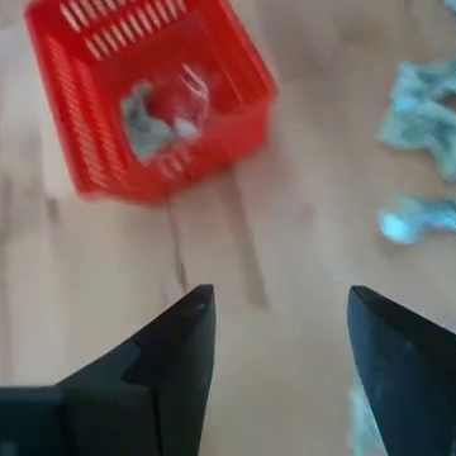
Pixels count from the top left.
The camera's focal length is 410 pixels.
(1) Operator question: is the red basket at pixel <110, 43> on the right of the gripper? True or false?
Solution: False.
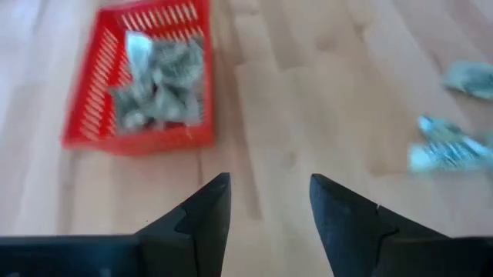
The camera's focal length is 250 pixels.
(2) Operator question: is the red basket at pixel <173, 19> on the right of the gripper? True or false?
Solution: False.
